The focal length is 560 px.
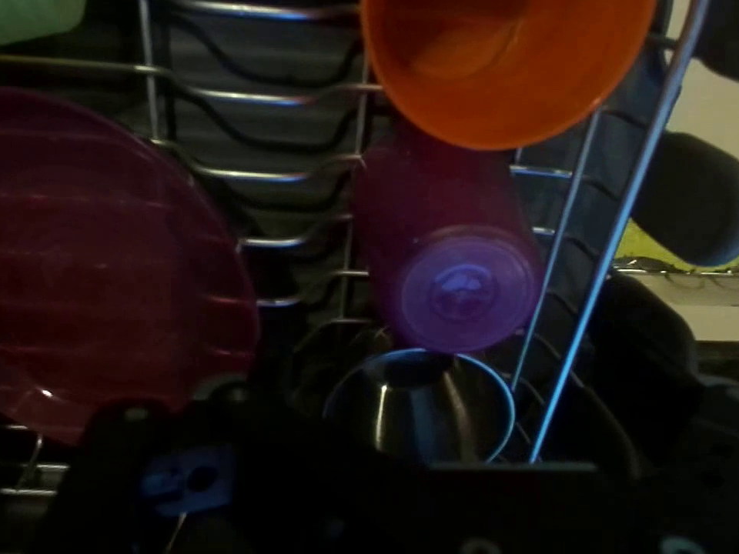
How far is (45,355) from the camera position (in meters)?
0.291

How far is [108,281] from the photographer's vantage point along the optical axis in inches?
10.53

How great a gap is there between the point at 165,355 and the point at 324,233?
0.333 feet

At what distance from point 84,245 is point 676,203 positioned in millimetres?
249

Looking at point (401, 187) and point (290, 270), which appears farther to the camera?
point (290, 270)

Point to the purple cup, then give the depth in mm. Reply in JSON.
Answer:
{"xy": [454, 288], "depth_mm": 191}

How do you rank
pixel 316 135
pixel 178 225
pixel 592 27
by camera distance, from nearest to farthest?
pixel 592 27
pixel 178 225
pixel 316 135

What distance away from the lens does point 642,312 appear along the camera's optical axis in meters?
0.225

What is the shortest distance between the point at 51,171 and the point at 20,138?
18 millimetres

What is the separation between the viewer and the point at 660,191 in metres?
0.215

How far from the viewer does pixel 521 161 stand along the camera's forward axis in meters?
0.264

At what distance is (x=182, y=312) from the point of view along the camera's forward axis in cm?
26.4

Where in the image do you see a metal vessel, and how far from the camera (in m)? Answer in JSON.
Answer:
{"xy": [423, 416], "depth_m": 0.323}

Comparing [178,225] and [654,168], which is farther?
[178,225]

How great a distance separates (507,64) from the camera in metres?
0.208

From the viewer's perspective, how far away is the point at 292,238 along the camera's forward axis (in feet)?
0.960

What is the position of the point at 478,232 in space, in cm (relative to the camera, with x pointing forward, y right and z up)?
(18.3, 3.5, 1.4)

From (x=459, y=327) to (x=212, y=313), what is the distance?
0.121 m

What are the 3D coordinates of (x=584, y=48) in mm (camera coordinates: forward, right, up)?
(166, 61, 65)

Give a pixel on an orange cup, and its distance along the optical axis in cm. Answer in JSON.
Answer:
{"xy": [508, 77], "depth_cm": 19.7}
